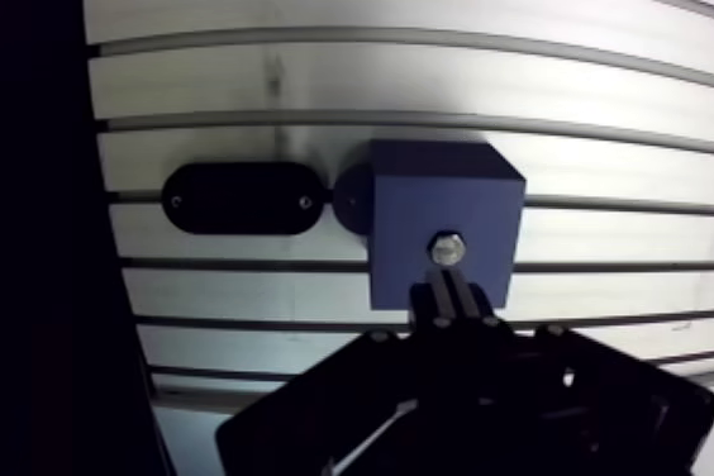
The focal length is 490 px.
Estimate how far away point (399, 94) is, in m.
0.275
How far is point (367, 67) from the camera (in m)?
0.268
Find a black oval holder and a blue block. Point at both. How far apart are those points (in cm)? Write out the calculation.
Black oval holder: at (243, 198), depth ≈ 29.0 cm
Blue block: at (442, 234), depth ≈ 23.6 cm
Gap in the image plane ≈ 11.3 cm
Depth gap = 29.0 - 23.6 = 5.4 cm
Distance = sqrt(gap in the image plane^2 + depth gap^2) = sqrt(11.3^2 + 5.4^2) = 12.5 cm
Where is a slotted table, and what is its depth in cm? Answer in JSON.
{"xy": [660, 152], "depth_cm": 28.8}
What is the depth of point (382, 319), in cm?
34.5
